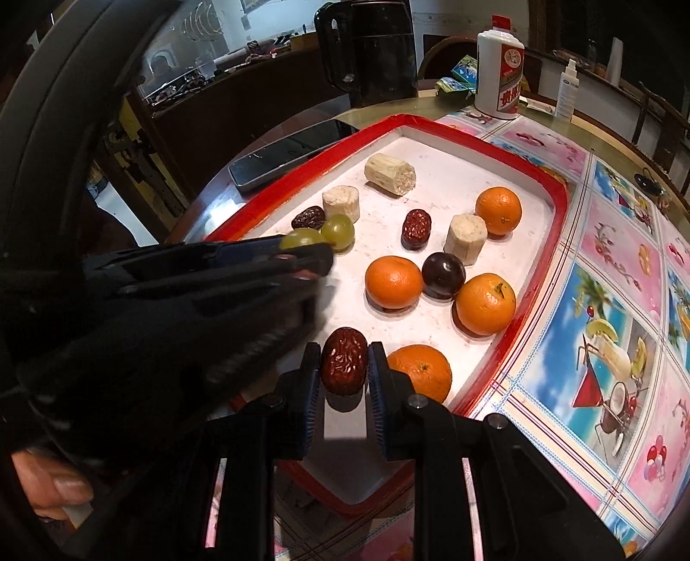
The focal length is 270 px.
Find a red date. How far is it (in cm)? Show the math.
Location: (344, 360)
Edge pixels: (342, 396), (344, 326)
Size in the image = sqrt((344 - 342)^2 + (396 - 326)^2) = 70 px
Real size: about 3.1 cm
Depth = focal length * real size / size in the image = 270 * 3.1 / 70 = 12.0 cm
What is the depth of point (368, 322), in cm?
16.0
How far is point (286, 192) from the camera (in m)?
0.216
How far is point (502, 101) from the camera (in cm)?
27.9
